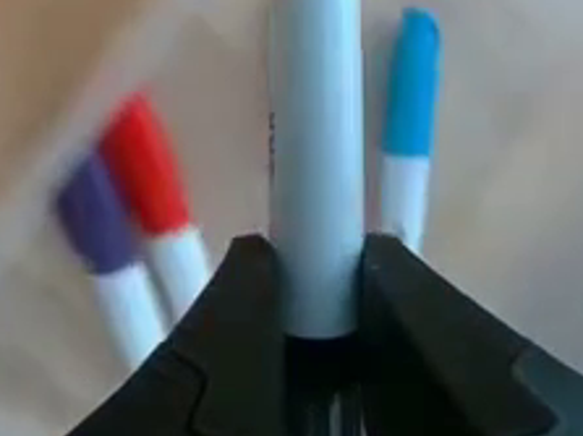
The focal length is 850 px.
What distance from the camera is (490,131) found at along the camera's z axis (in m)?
0.248

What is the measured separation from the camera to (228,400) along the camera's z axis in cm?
6.9

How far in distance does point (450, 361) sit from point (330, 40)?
0.136ft

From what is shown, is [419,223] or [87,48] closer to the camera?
[87,48]

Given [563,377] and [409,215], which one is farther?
[409,215]

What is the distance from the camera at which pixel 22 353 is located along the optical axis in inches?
8.10

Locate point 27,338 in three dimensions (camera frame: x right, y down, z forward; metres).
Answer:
(-0.064, 0.029, 0.206)

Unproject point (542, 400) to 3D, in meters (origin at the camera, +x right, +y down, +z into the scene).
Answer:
(0.020, 0.014, 0.069)

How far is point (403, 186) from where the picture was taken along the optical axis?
0.734 feet

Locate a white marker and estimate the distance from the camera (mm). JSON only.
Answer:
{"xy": [312, 103], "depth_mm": 99}

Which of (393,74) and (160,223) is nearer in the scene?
(160,223)

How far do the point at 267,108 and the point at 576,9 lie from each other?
0.335 feet

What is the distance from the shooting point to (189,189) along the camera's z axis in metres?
0.215

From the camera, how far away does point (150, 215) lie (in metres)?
0.200

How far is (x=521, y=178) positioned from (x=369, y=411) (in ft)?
0.550

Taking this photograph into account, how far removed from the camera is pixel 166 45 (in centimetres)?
20.6

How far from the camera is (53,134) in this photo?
0.654ft
